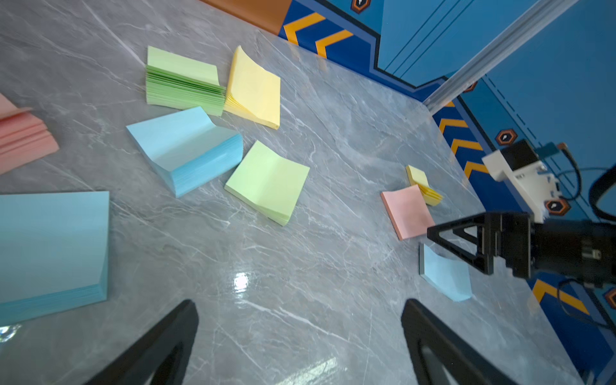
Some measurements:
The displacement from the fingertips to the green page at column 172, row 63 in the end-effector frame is 0.15 m left, 0.10 m up and 0.23 m forward.
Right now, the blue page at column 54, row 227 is 0.18 m from the gripper tips.
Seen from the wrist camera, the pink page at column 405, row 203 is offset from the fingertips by 0.18 m right.
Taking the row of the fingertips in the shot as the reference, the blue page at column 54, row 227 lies above it.
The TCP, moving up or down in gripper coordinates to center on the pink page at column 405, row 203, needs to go 0.10 m down.
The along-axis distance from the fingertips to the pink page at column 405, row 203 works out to 0.25 m.
